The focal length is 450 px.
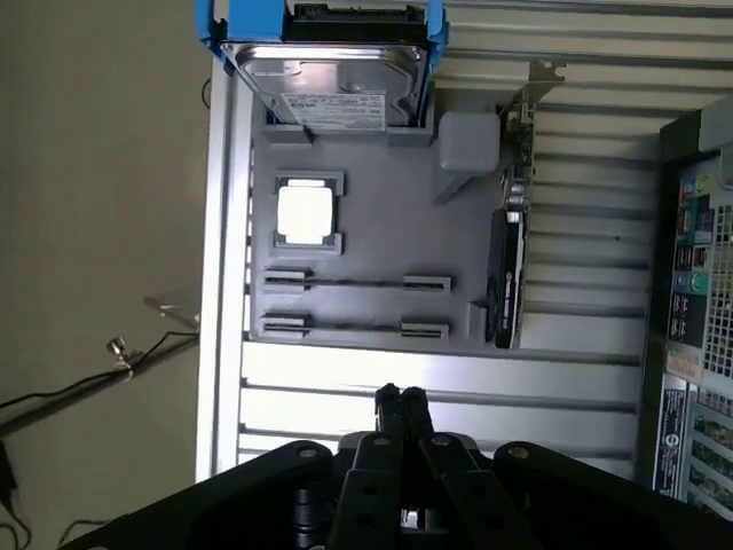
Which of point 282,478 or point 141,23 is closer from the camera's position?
point 282,478

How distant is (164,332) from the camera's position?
1252 millimetres

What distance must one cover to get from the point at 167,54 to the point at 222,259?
1.122 metres

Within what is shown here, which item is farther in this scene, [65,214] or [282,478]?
[65,214]

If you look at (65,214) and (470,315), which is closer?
(470,315)

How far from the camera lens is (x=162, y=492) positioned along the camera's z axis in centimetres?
127.8

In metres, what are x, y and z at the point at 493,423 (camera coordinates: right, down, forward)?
(0.104, 0.117, 0.368)

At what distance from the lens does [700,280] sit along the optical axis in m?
0.309

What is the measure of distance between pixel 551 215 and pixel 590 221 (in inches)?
1.22

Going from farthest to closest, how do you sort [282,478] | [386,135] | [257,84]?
1. [386,135]
2. [257,84]
3. [282,478]

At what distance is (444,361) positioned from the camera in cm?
36.8

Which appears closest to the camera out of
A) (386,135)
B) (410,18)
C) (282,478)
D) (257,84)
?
(282,478)

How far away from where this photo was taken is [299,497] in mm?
99

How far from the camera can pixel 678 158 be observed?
12.74 inches

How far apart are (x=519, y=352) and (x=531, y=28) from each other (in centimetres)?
26.0

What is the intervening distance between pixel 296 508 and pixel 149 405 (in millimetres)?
1349

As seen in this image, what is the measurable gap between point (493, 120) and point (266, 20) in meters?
0.116

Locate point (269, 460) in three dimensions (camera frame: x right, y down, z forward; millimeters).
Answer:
(-21, 40, 100)

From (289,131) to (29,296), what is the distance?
1.331m

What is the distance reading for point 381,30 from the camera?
0.207m

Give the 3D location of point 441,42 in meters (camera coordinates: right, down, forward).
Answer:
(0.035, -0.109, 0.206)

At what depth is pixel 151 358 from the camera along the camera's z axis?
613 mm

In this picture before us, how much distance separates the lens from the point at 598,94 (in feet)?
1.159
